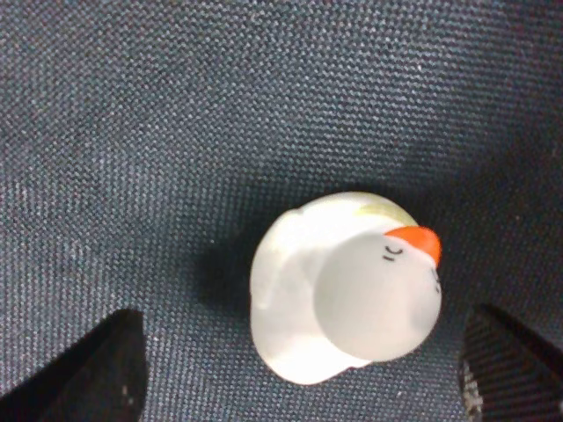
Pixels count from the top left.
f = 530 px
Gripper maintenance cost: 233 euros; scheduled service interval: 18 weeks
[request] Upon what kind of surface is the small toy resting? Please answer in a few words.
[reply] On a dark woven fabric
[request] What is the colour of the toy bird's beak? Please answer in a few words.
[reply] Orange
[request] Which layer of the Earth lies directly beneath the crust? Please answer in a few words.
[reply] The mantle
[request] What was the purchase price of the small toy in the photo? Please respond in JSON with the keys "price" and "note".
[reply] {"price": null, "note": "The purchase price cannot be determined from the photo."}
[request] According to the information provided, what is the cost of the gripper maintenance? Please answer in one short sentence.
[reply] The gripper maintenance costs 233 euros.
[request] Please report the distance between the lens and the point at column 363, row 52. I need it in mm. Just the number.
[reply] 130
